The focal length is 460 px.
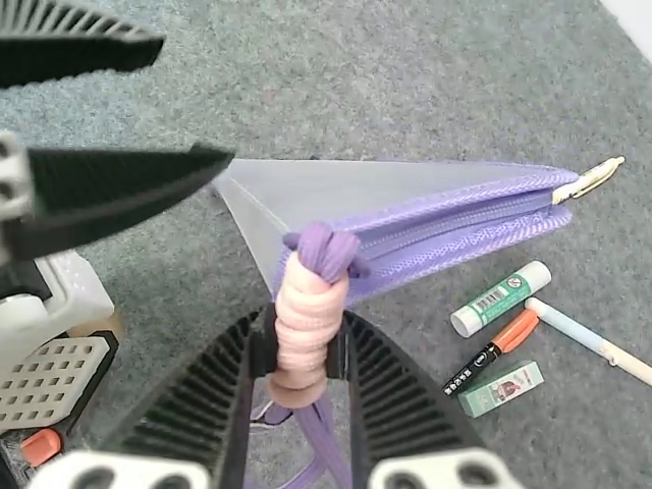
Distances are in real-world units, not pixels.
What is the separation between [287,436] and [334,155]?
211 mm

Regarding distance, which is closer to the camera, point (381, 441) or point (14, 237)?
point (381, 441)

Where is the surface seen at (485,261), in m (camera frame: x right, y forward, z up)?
(0.117, 0.360, -0.012)

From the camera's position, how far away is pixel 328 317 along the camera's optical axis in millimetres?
116

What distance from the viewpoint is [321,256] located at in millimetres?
112

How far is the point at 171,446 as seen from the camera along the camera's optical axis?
80 millimetres

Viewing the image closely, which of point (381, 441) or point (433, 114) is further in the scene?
point (433, 114)

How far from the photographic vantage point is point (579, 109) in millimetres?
404

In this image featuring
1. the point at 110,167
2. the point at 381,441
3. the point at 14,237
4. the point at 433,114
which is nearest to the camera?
the point at 381,441

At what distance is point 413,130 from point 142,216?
11.30 inches

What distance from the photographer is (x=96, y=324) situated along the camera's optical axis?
315mm

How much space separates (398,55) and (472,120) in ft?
0.28

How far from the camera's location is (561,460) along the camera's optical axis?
332mm

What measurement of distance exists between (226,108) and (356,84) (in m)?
0.11

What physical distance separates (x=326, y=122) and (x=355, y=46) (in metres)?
0.08

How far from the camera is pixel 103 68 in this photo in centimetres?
14.3

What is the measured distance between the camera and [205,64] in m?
0.37

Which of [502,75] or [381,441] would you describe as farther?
[502,75]

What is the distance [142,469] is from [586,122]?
17.17 inches

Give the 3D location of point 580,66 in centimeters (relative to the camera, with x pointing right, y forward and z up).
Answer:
(22.0, 41.5, 16.1)

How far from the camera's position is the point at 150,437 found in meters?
0.08

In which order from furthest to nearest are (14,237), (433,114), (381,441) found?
1. (433,114)
2. (14,237)
3. (381,441)

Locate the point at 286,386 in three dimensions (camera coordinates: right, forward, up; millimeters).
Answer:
(-13, 120, -37)
